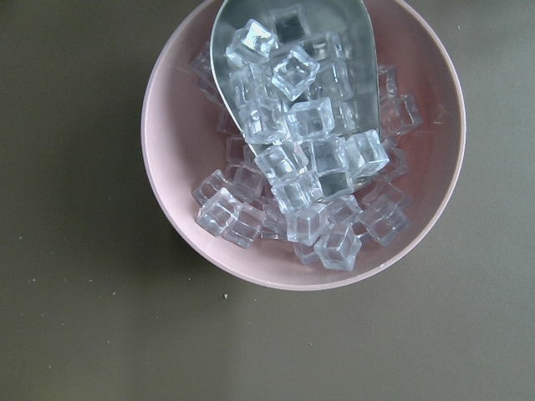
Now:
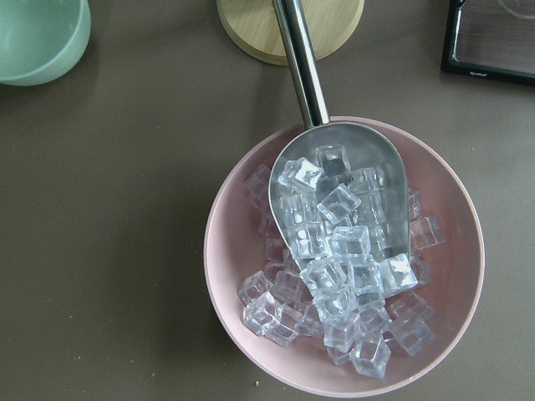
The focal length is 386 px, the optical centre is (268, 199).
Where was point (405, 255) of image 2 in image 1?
[374, 131]
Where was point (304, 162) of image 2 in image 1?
[253, 25]
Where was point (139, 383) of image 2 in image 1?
[100, 302]
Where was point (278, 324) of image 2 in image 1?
[237, 221]
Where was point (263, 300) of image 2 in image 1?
[219, 196]
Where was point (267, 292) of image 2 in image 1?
[223, 188]
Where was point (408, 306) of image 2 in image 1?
[381, 194]
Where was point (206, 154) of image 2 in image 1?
[154, 50]
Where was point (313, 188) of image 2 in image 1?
[266, 57]
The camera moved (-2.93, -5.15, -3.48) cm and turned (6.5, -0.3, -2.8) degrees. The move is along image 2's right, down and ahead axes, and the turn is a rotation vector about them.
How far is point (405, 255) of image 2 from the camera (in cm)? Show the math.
Match in image 1: (374, 131)
Lens distortion: small
With the camera's turn undone = (374, 131) rotated by (-6.5, 0.3, 2.8) degrees = (377, 181)
Parallax in y = 181 - 255 = -74 px
Pixels from centre = 181 - 199 = -18 px
Depth = (focal length * move down - pixels from centre * move ahead) / parallax = (386 * (-5.15) - (-18) * (-3.48)) / (-74) = (-1987.9 - 62.64) / (-74) = -2050.54 / (-74) = 27.7 cm
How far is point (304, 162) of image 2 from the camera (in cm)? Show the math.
Match in image 1: (253, 25)
Lens distortion: small
With the camera's turn undone = (253, 25) rotated by (-6.5, 0.3, 2.8) degrees = (263, 75)
Parallax in y = 75 - 162 = -87 px
Pixels from centre = 75 - 199 = -124 px
Depth = (focal length * move down - pixels from centre * move ahead) / parallax = (386 * (-5.15) - (-124) * (-3.48)) / (-87) = (-1987.9 - 431.52) / (-87) = -2419.42 / (-87) = 27.8 cm
